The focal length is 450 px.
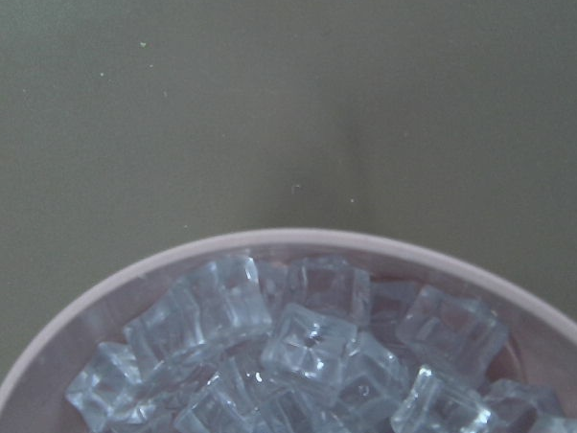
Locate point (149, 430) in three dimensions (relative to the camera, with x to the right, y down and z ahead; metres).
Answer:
(-0.049, 0.075, 0.157)

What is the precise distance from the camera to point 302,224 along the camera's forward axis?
0.204 metres

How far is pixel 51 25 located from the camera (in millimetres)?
220

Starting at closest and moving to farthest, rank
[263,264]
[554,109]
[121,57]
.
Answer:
1. [263,264]
2. [554,109]
3. [121,57]

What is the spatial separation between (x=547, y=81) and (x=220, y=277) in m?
0.154

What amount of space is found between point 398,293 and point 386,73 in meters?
0.098

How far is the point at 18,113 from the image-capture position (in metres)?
0.227

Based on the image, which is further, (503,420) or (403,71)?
(403,71)

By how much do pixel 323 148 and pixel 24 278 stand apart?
168 millimetres

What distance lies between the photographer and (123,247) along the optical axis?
0.221 m

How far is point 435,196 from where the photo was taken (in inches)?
7.61

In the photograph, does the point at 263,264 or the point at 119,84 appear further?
the point at 119,84

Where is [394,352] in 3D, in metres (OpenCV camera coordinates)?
(0.035, 0.045, 0.146)

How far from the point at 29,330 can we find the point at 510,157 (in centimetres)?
24.9

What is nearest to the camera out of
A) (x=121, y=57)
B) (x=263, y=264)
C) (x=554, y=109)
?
(x=263, y=264)

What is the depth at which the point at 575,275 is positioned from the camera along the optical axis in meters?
0.185

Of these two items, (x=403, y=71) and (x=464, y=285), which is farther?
(x=403, y=71)

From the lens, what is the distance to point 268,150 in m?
0.205

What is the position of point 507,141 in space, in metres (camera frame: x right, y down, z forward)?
(0.092, -0.032, 0.187)

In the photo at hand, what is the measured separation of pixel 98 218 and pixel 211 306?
0.113 m

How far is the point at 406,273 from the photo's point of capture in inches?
5.80

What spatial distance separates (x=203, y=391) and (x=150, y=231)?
9.1 centimetres

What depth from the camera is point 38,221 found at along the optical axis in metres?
0.229
